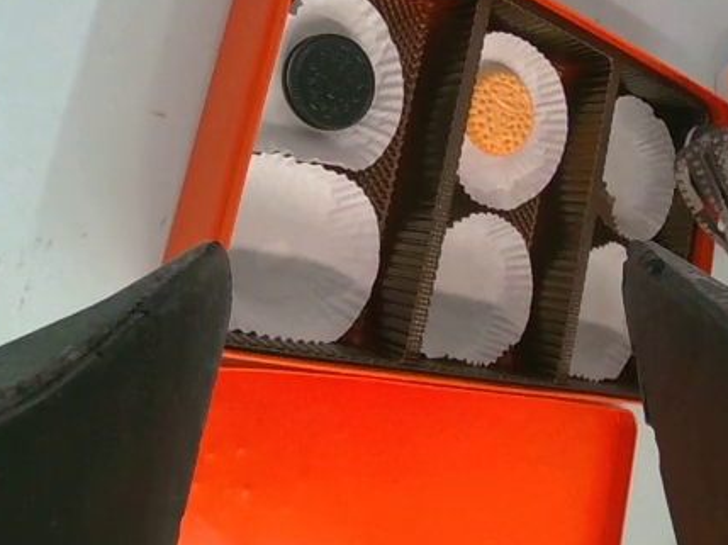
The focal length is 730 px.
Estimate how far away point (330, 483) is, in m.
0.360
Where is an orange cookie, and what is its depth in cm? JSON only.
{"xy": [498, 109], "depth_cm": 41.2}
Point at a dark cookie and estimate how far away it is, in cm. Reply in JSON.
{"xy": [330, 80], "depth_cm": 34.8}
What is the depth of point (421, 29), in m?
0.383
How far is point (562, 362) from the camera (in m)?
0.397
